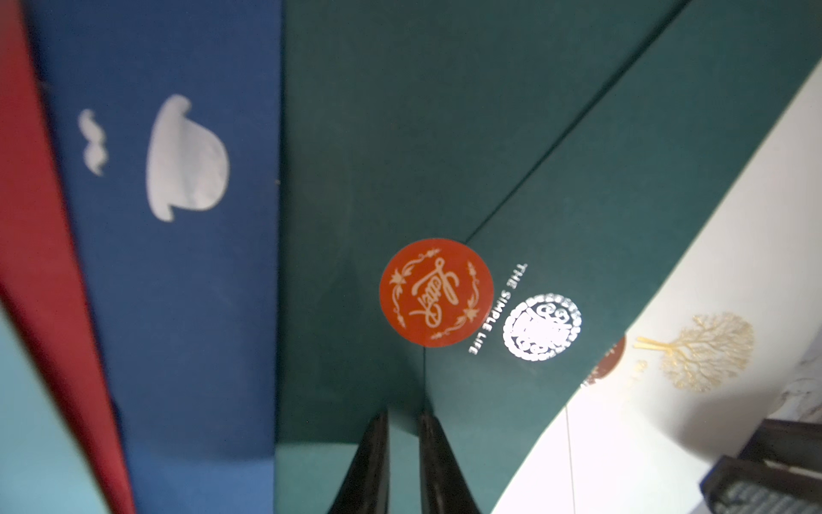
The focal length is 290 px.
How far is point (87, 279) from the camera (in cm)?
6.1
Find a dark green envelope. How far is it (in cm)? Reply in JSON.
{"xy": [435, 95], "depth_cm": 6.5}
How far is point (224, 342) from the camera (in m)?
0.071
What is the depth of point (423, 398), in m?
0.089
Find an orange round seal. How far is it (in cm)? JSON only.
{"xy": [435, 284], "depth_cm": 7.8}
